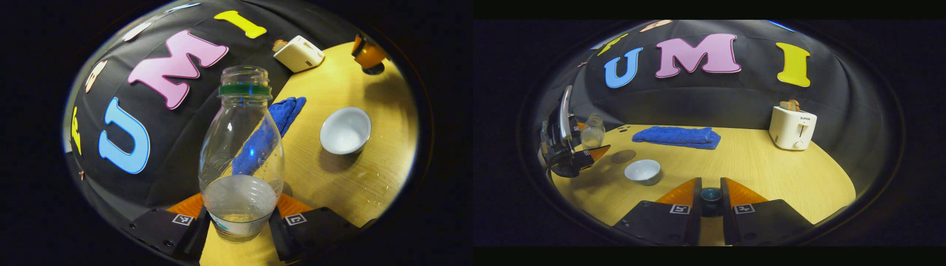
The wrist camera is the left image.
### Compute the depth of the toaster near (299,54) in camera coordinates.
Roughly 0.343 m

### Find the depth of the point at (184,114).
Roughly 0.392 m

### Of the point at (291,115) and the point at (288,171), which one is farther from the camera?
The point at (291,115)

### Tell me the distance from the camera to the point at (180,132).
Roughly 0.402 m

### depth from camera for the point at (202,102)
Roughly 0.403 m

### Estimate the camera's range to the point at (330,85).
Roughly 0.246 m

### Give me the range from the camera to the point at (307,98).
Roughly 0.316 m

